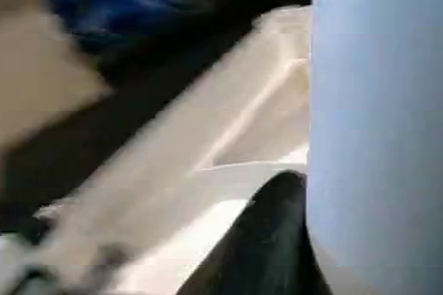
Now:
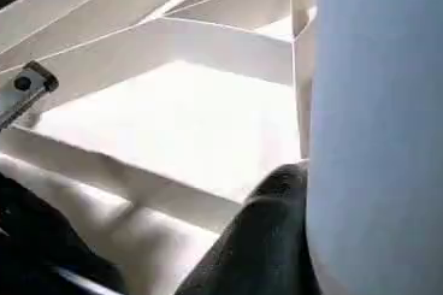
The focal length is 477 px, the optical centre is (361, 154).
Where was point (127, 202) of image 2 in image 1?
out of view
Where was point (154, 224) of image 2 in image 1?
out of view
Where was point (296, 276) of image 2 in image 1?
on the gripper
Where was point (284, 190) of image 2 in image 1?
on the gripper
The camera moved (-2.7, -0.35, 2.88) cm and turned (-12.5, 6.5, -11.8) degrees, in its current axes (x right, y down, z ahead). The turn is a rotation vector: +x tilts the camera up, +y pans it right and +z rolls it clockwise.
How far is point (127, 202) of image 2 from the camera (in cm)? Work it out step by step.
Match in image 1: out of view, so can't triangulate
Estimated depth ≈ 28.0 cm
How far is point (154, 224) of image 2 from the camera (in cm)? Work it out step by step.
Match in image 1: out of view, so can't triangulate
Estimated depth ≈ 26.6 cm
